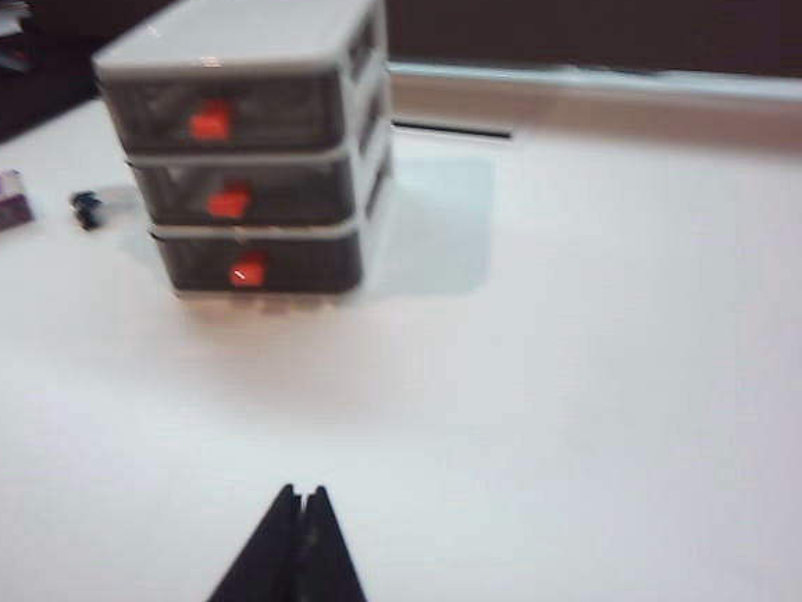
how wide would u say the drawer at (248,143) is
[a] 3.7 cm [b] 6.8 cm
[a]
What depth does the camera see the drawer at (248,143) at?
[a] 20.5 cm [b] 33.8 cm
[b]
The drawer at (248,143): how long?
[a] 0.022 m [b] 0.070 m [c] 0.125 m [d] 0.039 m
[c]
